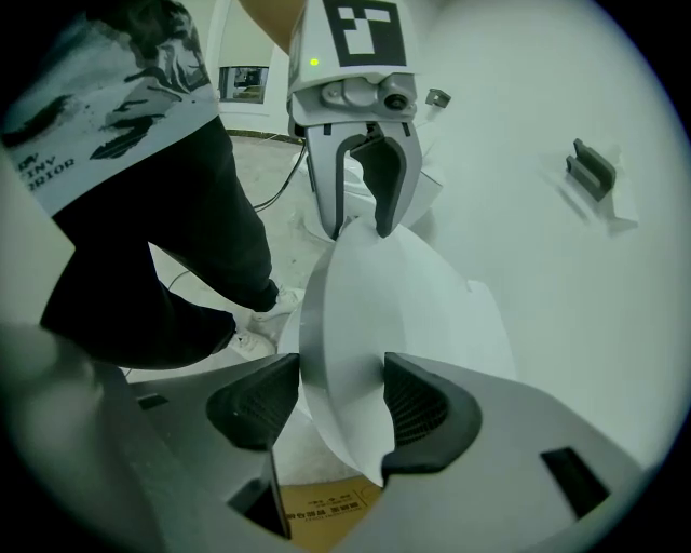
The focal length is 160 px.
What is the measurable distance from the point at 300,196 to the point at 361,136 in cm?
128.1

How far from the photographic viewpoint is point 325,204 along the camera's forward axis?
0.412 ft

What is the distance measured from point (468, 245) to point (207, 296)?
1.276 metres

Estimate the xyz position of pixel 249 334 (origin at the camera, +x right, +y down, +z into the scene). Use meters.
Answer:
(-0.386, 0.248, 0.592)

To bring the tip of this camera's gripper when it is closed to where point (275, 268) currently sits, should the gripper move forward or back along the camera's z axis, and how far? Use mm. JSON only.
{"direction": "forward", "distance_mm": 752}

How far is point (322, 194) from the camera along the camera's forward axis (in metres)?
0.120

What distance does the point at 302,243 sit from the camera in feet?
3.276

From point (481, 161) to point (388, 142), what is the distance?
0.939 meters

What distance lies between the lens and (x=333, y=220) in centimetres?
13.4

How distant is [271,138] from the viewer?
1723mm

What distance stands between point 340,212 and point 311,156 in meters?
0.050

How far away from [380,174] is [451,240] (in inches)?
32.36

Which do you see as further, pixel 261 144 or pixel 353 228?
pixel 261 144

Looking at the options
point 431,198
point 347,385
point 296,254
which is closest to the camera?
point 347,385

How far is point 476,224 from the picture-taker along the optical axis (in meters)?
0.643

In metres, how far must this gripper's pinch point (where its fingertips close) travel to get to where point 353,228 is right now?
0.103

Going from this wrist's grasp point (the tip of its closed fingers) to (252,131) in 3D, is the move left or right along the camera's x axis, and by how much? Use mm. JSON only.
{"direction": "left", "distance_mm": 1206}

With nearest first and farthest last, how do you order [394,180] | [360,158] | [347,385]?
[347,385] < [394,180] < [360,158]

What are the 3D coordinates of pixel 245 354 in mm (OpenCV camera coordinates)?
(-397, 327, 560)

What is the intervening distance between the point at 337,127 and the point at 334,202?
0.190 feet

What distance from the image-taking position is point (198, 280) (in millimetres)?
660

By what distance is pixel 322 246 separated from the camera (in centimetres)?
103.3

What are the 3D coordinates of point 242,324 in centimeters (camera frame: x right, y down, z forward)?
(-45.7, 22.9, 64.7)

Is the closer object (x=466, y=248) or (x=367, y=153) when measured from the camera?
(x=367, y=153)

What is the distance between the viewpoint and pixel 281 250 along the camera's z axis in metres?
0.928

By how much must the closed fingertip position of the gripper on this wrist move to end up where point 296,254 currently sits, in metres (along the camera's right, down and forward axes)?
(-0.278, -0.165, 0.836)

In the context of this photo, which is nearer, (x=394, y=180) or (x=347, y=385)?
(x=347, y=385)
